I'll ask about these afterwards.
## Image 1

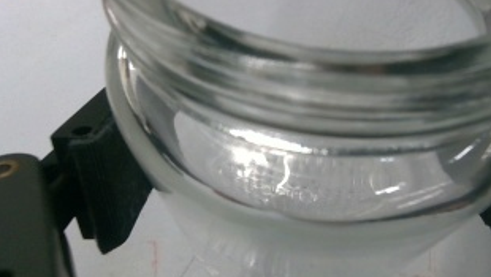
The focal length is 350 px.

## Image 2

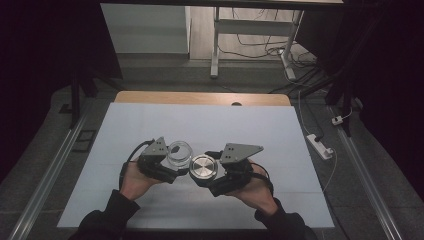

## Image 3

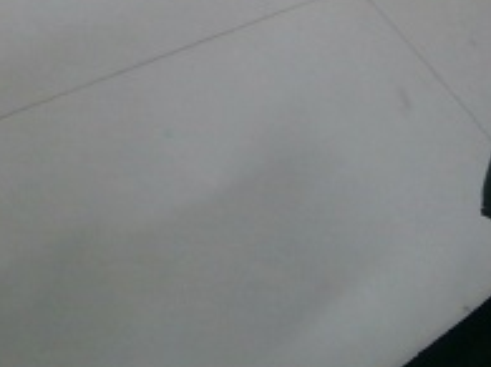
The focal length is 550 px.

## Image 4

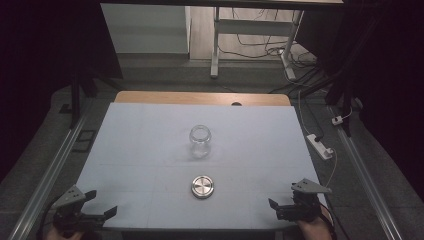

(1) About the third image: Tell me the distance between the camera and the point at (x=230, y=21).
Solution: approx. 17.7 cm
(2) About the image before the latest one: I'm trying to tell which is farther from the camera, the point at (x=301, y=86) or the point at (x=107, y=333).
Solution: the point at (x=301, y=86)
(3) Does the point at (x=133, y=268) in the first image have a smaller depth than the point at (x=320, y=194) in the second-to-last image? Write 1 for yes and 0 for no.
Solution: 0
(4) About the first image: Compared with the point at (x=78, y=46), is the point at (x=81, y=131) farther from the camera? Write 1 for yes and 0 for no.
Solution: 0
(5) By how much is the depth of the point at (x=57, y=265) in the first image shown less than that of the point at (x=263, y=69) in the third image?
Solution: 11.8 cm
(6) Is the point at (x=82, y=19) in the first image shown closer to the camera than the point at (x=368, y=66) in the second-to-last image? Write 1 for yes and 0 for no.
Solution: 0
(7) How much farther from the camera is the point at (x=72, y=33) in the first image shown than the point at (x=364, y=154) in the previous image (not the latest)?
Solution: 13.2 cm
